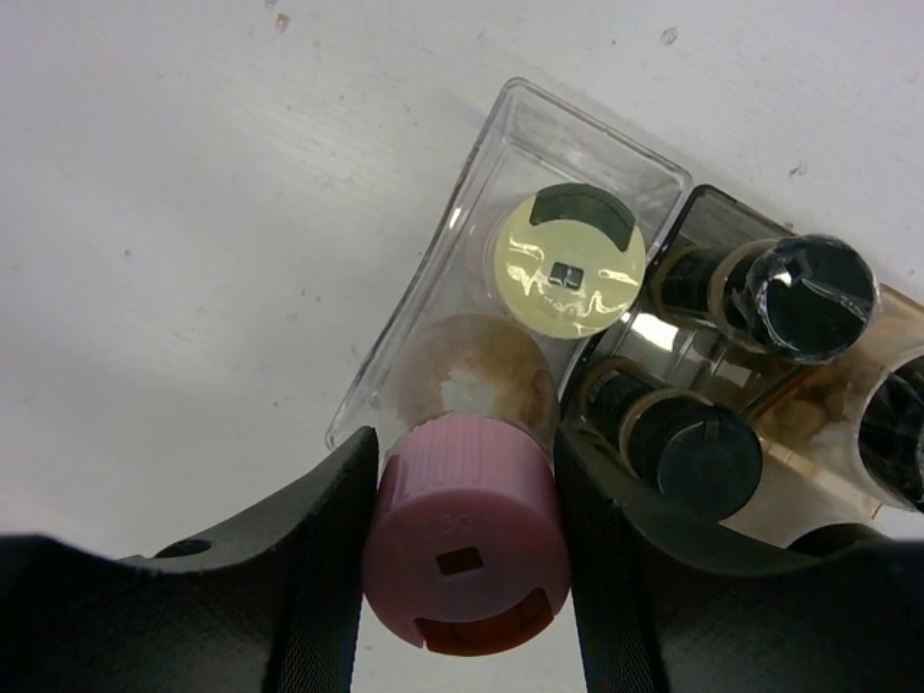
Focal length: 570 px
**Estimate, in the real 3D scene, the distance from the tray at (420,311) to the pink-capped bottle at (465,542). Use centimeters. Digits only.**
17.9

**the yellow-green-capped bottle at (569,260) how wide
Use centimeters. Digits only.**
4.6

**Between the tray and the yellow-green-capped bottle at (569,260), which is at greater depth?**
tray

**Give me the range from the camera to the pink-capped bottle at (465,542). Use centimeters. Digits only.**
11.3

